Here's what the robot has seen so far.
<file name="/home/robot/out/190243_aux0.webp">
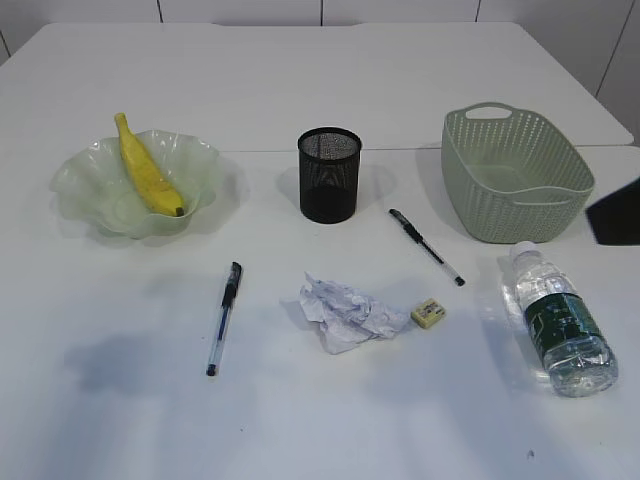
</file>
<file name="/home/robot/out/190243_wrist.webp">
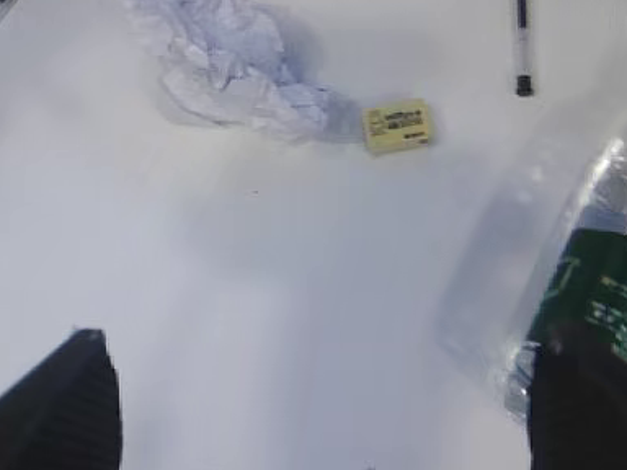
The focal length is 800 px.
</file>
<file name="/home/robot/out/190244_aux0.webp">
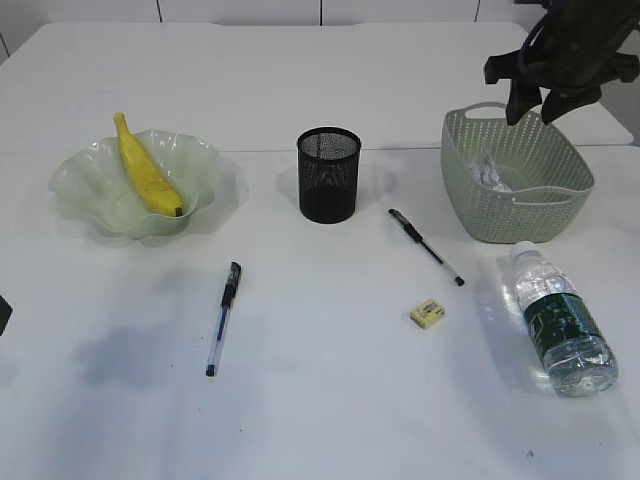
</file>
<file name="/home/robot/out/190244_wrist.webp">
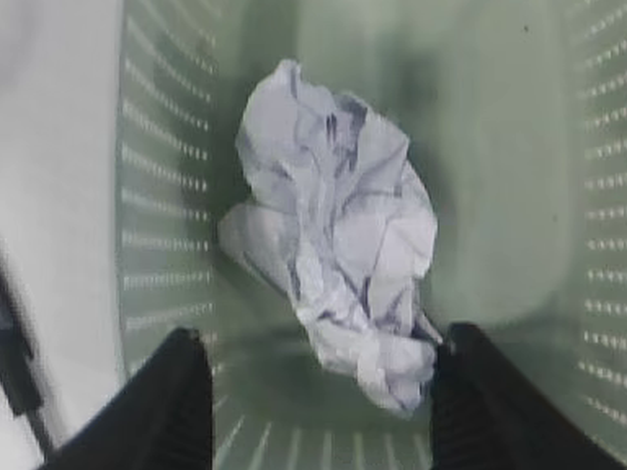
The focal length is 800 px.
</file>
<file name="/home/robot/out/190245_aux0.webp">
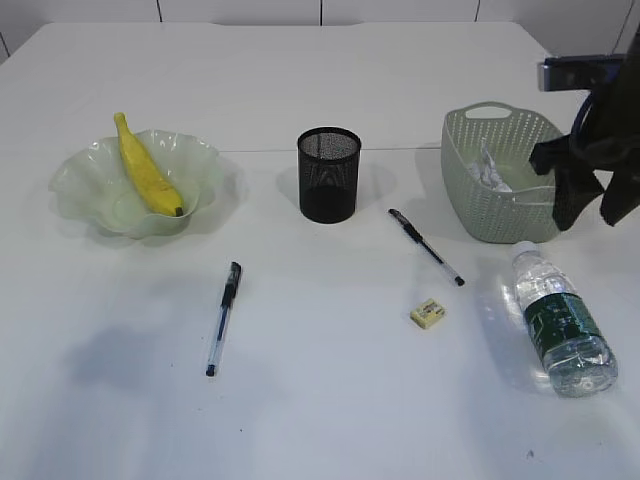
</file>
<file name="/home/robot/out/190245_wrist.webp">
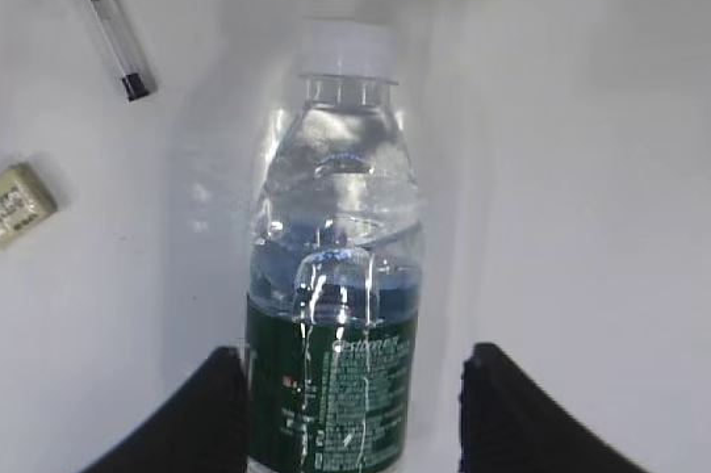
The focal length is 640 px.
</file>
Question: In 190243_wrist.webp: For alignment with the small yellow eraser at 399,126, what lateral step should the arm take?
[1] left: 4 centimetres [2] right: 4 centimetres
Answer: 2

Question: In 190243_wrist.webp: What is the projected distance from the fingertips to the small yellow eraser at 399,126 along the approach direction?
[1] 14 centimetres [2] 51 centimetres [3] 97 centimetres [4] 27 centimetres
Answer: 4

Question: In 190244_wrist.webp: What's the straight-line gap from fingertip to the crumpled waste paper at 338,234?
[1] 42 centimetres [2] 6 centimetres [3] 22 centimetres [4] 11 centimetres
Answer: 4

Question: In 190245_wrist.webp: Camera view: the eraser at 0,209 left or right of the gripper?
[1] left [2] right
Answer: 1

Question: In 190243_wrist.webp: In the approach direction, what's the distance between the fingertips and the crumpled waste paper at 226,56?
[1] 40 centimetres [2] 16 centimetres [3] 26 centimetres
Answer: 3

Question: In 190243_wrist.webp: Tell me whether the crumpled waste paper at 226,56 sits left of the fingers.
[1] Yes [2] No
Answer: 1

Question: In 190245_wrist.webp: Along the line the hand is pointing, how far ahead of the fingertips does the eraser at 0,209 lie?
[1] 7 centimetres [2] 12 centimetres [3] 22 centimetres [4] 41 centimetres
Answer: 2

